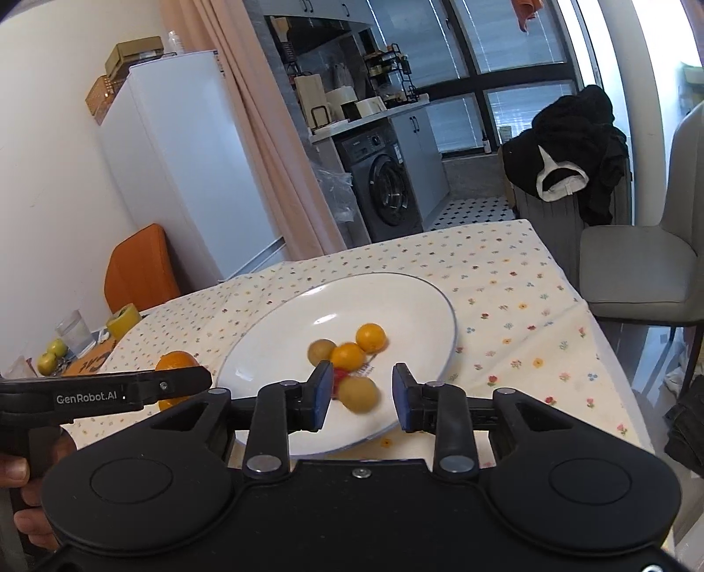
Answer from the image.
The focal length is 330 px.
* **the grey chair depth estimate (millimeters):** 633
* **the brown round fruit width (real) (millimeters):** 31
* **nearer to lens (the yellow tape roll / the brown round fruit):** brown round fruit
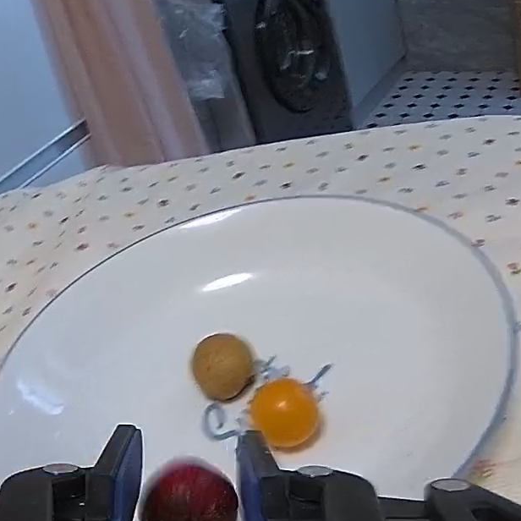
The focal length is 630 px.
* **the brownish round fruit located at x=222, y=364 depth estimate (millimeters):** 248
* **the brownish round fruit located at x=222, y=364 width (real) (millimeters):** 25
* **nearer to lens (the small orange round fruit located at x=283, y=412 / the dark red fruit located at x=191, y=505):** dark red fruit
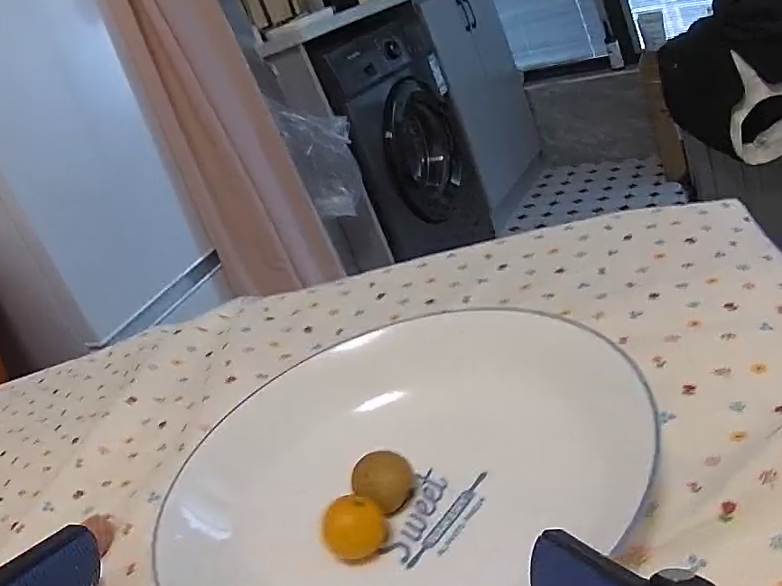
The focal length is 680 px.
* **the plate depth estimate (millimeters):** 273
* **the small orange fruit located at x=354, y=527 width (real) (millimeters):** 27
